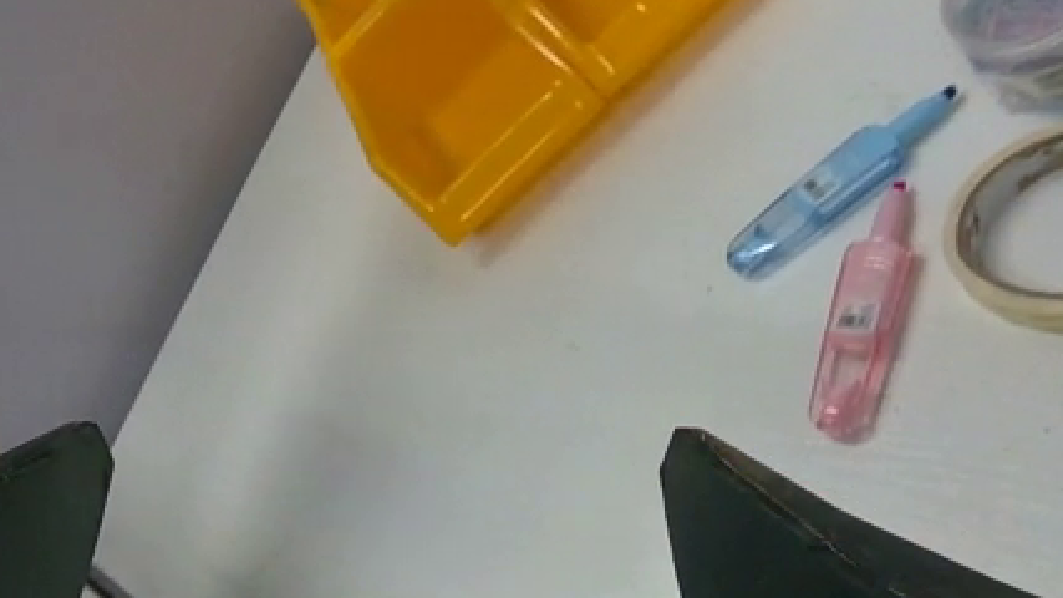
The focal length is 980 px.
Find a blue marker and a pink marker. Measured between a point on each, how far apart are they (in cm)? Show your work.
Blue marker: pixel (870, 158), depth ≈ 41.6 cm
Pink marker: pixel (880, 262), depth ≈ 39.1 cm
Gap across the image ≈ 4.7 cm
Depth gap = 41.6 − 39.1 = 2.5 cm
Total distance = √(gap across the image² + depth gap²) = √(4.7² + 2.5²) = 5.3 cm
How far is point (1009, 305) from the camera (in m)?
0.348
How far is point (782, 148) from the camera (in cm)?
46.6
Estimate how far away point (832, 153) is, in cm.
43.2
